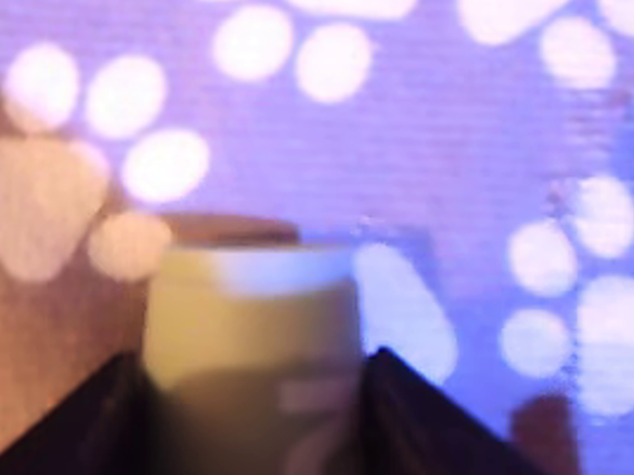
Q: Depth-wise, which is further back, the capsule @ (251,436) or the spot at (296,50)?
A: spot at (296,50)
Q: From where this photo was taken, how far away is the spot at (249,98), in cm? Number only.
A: 14.3
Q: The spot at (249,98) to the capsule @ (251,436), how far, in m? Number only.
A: 0.047
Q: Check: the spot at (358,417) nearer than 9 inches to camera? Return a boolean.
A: True
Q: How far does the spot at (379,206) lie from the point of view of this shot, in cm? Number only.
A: 14.7
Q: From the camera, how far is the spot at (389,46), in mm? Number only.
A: 146
